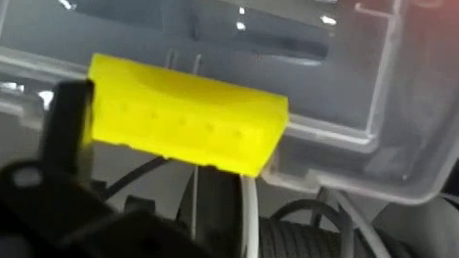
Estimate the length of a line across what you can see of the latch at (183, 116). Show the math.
Physical size ≈ 2.2 cm
Opposite edges: (173, 159), (193, 76)
Size in pixels = √((193 - 173)² + (159 - 76)²) = 85 px
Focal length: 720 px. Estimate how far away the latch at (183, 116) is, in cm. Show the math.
Depth = focal length × physical size / size in pixels = 720 × 2.2 / 85 = 18.6 cm
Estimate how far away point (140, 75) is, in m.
0.184
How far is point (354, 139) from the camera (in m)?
0.195
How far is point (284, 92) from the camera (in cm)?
20.0
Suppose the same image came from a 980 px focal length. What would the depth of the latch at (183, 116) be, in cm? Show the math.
Depth = focal length × physical size / size in pixels = 980 × 2.2 / 85 = 25.4 cm
